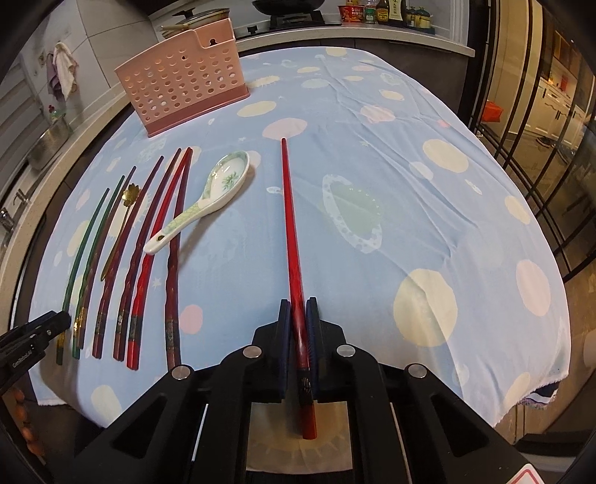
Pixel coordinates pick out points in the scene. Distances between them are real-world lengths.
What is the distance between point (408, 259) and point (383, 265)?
0.058 ft

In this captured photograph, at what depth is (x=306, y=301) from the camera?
0.13 m

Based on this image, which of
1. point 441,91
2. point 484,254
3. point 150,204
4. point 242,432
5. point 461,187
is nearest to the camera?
point 242,432

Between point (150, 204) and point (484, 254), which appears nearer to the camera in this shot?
point (484, 254)

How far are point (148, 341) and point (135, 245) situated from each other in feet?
0.31

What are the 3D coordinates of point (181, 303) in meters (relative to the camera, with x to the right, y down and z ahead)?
(-0.080, 0.036, 0.138)

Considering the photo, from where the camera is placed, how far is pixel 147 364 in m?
0.12

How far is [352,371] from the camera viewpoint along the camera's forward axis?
6.4 centimetres

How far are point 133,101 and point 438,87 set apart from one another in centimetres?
104.7

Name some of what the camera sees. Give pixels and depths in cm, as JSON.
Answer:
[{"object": "red chopstick", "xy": [288, 223], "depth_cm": 15.8}]

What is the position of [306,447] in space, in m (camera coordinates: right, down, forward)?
(0.003, 0.102, 0.087)

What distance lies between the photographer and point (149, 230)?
177mm

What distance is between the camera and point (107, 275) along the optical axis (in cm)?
15.7

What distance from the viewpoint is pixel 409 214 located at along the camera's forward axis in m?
0.15

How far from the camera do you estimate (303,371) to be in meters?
0.10

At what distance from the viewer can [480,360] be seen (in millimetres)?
94

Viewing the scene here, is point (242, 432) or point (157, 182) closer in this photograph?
point (242, 432)

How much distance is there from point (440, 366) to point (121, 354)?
0.21 m
